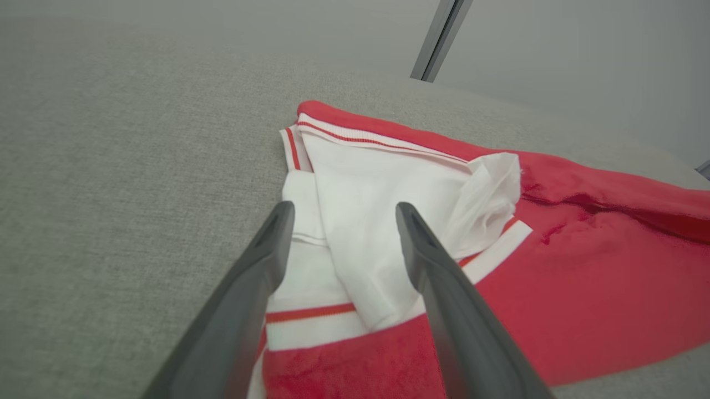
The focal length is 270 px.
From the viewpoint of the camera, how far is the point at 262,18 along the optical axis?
554mm

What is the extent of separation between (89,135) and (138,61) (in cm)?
10.8

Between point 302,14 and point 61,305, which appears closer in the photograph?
point 61,305

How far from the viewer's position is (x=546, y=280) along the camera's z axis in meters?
0.170

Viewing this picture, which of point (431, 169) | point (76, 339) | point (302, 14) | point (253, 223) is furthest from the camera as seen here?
point (302, 14)

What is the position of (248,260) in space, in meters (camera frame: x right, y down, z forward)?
(-0.029, 0.019, 0.075)

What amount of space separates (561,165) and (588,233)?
0.209ft

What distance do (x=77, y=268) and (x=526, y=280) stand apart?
0.775 ft

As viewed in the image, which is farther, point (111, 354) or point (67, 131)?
point (67, 131)

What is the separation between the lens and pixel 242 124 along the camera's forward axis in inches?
7.79

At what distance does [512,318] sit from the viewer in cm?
15.1

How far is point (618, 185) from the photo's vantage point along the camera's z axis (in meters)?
0.223

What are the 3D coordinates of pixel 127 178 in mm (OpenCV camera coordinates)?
(-125, -7, 147)

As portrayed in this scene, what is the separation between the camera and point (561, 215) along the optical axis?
0.206 m

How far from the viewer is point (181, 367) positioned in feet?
0.171

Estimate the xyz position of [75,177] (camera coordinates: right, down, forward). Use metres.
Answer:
(-0.150, -0.008, 0.140)

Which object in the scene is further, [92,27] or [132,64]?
[92,27]

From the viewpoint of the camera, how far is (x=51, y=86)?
0.184 metres

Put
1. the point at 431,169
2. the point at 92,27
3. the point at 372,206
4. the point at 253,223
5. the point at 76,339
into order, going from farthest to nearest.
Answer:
the point at 92,27
the point at 431,169
the point at 372,206
the point at 253,223
the point at 76,339

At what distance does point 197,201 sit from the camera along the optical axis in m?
0.147

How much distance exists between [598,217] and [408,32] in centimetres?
52.7

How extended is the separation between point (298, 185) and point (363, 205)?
0.136ft

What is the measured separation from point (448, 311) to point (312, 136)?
6.17 inches
